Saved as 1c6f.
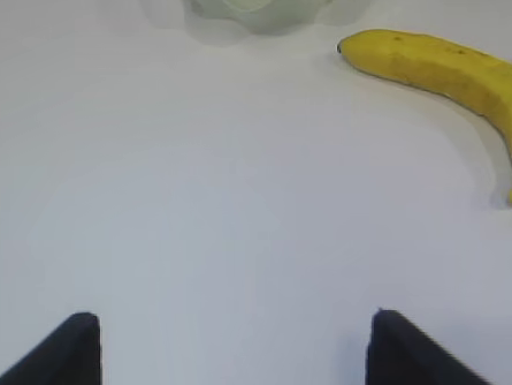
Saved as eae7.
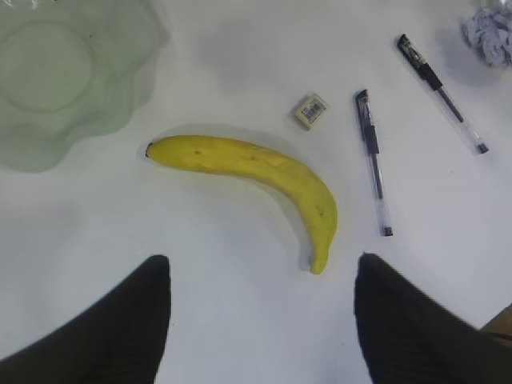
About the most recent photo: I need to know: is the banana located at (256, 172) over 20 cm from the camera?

Yes.

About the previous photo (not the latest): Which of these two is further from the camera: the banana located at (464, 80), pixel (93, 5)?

Pixel (93, 5).

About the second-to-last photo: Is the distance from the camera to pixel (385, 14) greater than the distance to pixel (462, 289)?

Yes.

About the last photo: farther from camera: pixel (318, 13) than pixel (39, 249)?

Yes.

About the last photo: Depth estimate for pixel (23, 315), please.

Approx. 33.9 cm.

